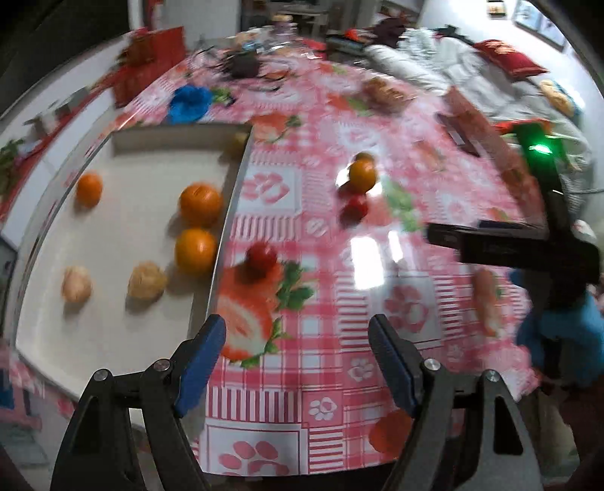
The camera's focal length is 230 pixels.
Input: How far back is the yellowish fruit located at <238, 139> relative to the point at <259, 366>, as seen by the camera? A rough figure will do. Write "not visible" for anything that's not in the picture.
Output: 7 cm
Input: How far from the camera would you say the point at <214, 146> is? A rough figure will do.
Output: 24 cm
